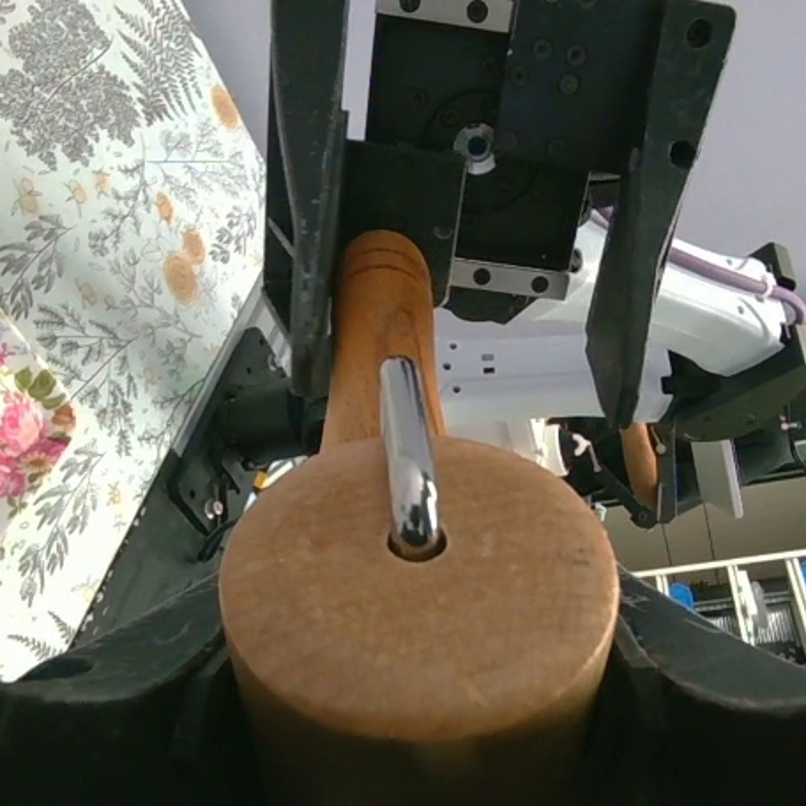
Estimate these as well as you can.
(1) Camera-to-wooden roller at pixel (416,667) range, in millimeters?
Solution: The depth is 66 millimeters.
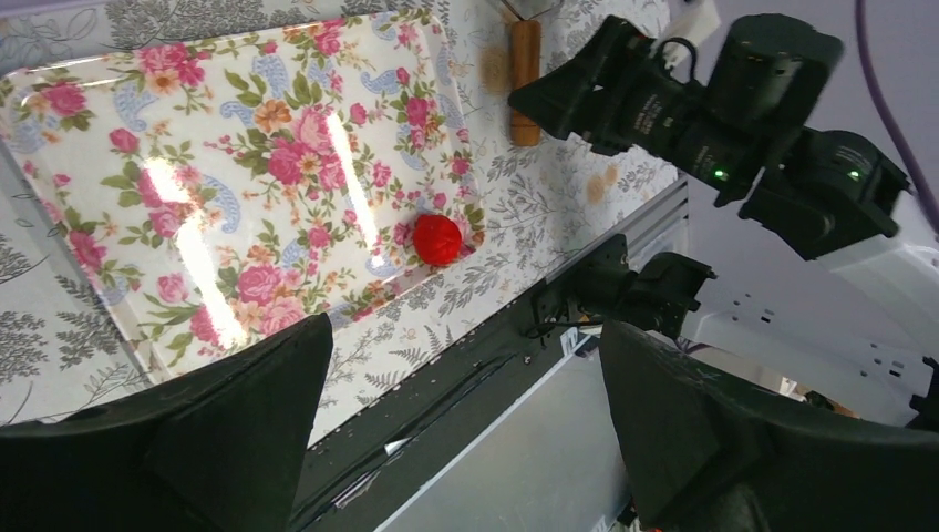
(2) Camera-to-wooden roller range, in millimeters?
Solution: The depth is 459 millimeters.
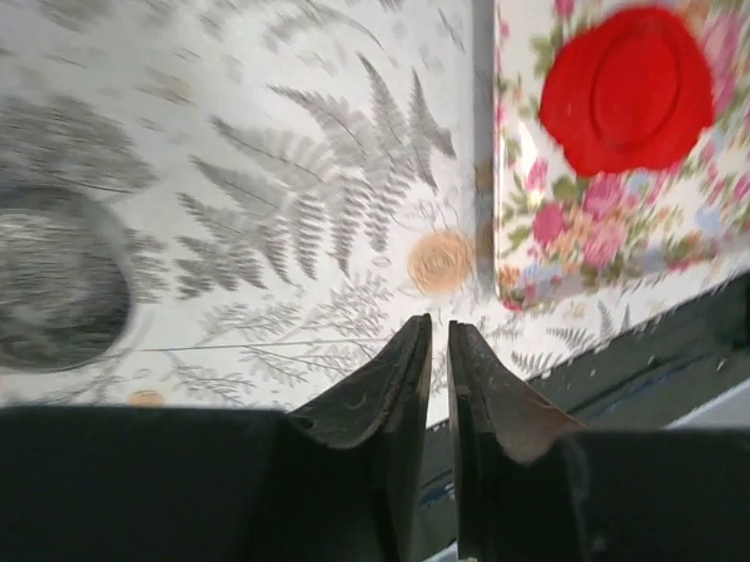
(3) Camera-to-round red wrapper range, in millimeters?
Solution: The depth is 308 millimeters.
